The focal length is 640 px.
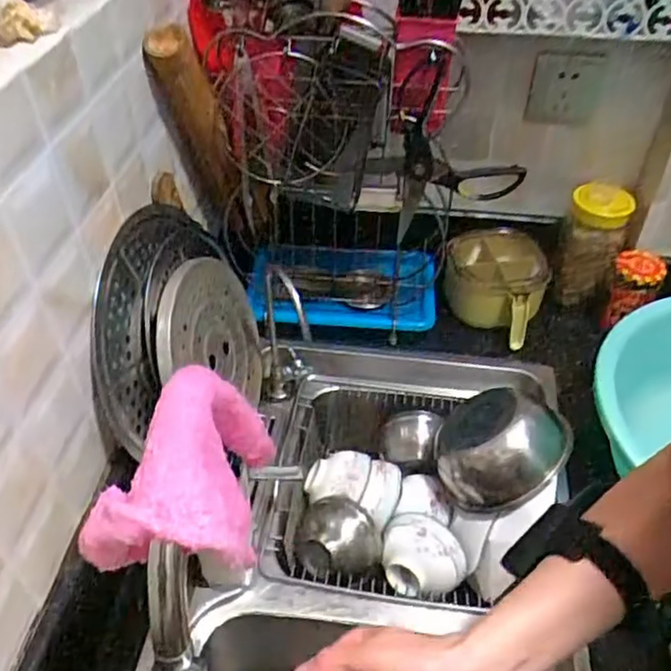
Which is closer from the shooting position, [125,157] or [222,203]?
[125,157]

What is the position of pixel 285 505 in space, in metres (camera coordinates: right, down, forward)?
(-0.059, 0.203, 0.763)

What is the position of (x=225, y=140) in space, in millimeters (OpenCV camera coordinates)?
(-124, -220, 731)

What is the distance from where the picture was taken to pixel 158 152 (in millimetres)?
688

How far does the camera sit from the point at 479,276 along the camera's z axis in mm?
921

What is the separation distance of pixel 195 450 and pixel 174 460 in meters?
0.01

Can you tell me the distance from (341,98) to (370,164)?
79mm

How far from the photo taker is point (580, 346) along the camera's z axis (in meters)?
0.86

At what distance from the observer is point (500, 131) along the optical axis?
2.754 feet

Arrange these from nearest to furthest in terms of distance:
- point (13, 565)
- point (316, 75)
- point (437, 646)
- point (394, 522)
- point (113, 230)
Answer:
point (437, 646) < point (13, 565) < point (113, 230) < point (316, 75) < point (394, 522)

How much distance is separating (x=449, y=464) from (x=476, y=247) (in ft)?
1.13

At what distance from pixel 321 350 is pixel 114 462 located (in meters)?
0.34

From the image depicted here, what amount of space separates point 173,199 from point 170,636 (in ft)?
1.50

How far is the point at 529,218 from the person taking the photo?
0.95m

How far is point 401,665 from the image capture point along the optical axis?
42.4 centimetres

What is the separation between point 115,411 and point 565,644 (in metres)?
0.43

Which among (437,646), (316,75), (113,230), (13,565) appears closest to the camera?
(437,646)

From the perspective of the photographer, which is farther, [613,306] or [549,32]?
[613,306]

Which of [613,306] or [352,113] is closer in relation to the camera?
[352,113]

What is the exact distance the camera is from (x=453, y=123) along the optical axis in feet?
2.47

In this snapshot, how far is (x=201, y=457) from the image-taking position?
14.74 inches

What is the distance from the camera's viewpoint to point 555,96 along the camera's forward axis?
2.682ft

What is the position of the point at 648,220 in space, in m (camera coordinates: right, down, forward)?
(0.416, -0.153, 0.848)
